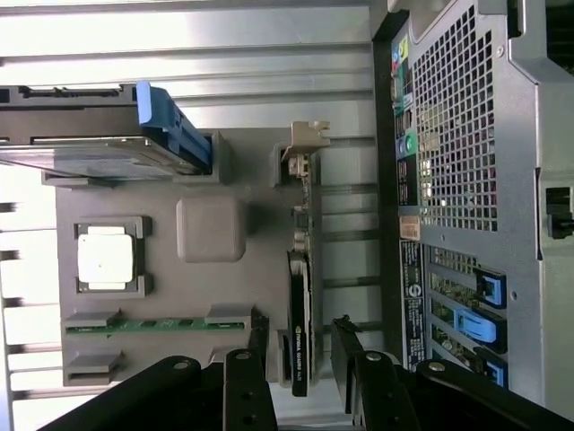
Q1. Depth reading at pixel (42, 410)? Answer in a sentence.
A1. The depth of pixel (42, 410) is 0.300 m.

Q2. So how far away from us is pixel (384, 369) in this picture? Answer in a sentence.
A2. The z-distance from the camera to pixel (384, 369) is 0.097 m.

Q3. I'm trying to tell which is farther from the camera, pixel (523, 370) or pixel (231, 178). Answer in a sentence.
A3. Comparing how far pixel (523, 370) and pixel (231, 178) are from the camera, the farther is pixel (231, 178).

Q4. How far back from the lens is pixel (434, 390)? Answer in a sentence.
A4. Pixel (434, 390) is at a depth of 0.094 m.

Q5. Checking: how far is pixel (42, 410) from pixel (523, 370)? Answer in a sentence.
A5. The Euclidean distance from pixel (42, 410) to pixel (523, 370) measures 0.359 m.

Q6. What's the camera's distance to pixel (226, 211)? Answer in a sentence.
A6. From the look of it, pixel (226, 211) is 0.153 m from the camera.

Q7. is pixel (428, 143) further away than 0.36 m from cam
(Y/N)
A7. N

